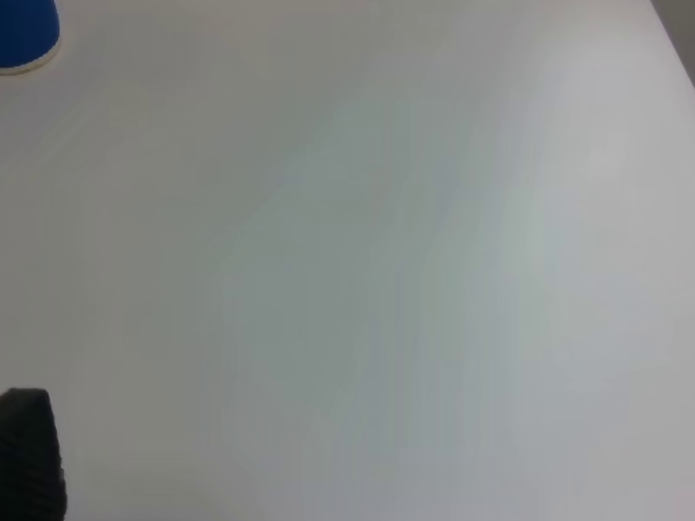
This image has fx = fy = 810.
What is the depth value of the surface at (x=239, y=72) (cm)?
51.4 cm.

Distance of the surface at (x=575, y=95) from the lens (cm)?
50.0 cm.

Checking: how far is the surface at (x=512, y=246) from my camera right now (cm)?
42.7 cm.

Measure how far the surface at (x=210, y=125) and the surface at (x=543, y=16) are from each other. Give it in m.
0.238 m.

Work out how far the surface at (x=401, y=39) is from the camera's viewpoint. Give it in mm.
534 mm.

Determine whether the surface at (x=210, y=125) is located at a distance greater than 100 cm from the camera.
No.

